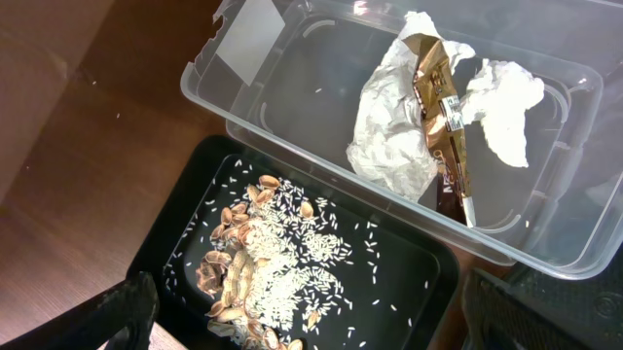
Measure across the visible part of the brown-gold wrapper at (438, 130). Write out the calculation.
True size ≈ 3.0 cm
Endpoints: (425, 133), (463, 126)
Apparent size = √((463 − 425)² + (133 − 126)²) = 39 px
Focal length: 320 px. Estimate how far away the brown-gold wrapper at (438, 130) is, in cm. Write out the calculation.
Depth = focal length × true size / apparent size = 320 × 3.0 / 39 = 24.6 cm
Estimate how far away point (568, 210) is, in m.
0.236
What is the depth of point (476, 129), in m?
0.290
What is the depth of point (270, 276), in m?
0.313
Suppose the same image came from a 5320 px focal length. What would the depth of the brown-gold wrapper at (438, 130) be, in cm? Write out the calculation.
Depth = focal length × true size / apparent size = 5320 × 3.0 / 39 = 409.2 cm
